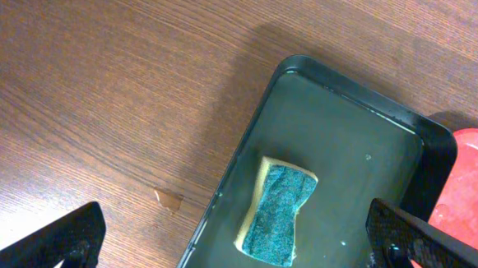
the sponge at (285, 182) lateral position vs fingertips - right by 1.8 inches
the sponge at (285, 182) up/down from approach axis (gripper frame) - down by 3.5 inches
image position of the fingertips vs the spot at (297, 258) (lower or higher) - higher
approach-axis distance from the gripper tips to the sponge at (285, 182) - 5.0 inches
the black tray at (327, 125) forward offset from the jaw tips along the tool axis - 7.2 inches
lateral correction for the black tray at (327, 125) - right
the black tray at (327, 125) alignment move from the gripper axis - right by 3.8 inches, down by 2.3 inches
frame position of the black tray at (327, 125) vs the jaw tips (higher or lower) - higher
